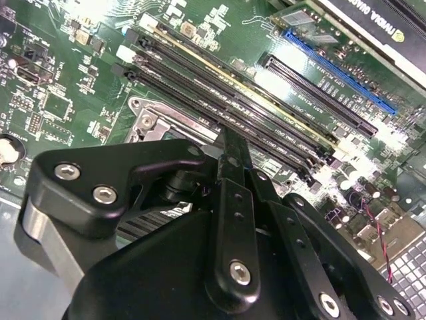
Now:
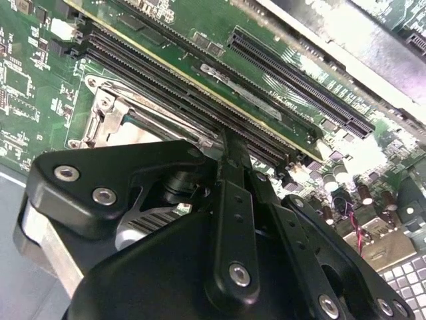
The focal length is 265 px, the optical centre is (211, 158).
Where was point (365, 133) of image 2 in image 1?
[371, 133]
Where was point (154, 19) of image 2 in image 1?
[200, 48]
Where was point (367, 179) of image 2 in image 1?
[371, 177]
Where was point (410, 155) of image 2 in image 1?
[402, 152]
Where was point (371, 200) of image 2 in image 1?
[379, 193]
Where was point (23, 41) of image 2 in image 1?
[73, 68]
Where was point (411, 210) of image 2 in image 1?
[409, 200]
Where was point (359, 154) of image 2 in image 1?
[364, 155]
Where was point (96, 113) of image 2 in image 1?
[136, 132]
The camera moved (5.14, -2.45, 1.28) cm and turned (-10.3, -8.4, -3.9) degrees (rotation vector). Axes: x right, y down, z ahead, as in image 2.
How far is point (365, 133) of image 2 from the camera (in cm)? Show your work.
Same point in image 1: (371, 133)
Lens distortion: small
With the camera's turn undone = (371, 133) rotated by (10.3, 8.4, 3.9) degrees = (440, 92)
Shift in x = 440 - 365 = 75 px
Pixels from centre = 440 - 211 = 229 px
Depth = (focal length * move right - pixels from centre * move ahead) / shift = (265 * 5.14 - 229 * 1.28) / 75 = (1362.1 - 293.12) / 75 = 1068.98 / 75 = 14.3 cm
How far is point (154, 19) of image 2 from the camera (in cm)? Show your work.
Same point in image 1: (200, 48)
Lens distortion: small
With the camera's turn undone = (200, 48) rotated by (10.3, 8.4, 3.9) degrees = (250, -13)
Shift in x = 250 - 154 = 96 px
Pixels from centre = 250 - 211 = 39 px
Depth = (focal length * move right - pixels from centre * move ahead) / shift = (265 * 5.14 - 39 * 1.28) / 96 = (1362.1 - 49.92) / 96 = 1312.18 / 96 = 13.7 cm
